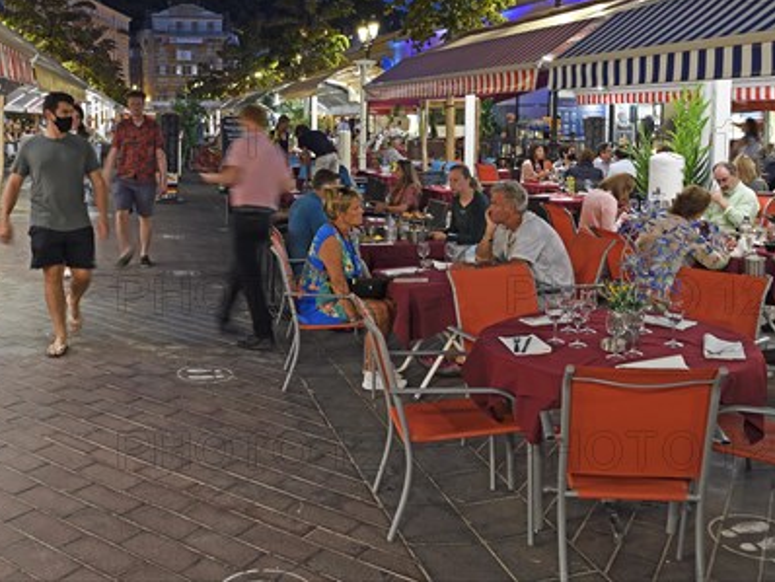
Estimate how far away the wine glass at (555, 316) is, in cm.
421.7
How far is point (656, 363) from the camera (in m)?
3.598
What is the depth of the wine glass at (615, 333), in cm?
379.6
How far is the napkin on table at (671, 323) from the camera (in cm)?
426.2
